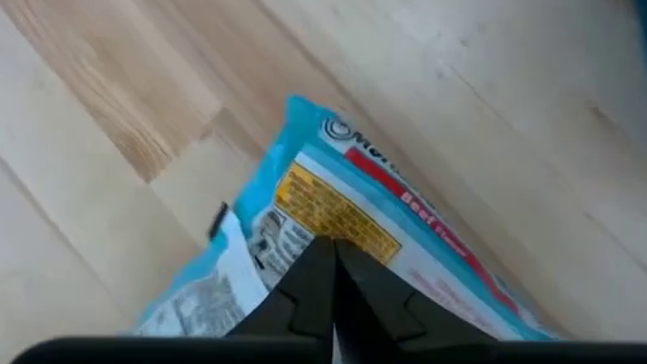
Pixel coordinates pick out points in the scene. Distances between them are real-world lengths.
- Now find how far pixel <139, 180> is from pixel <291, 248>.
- ~73 millimeters.
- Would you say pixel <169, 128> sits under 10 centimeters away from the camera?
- No.
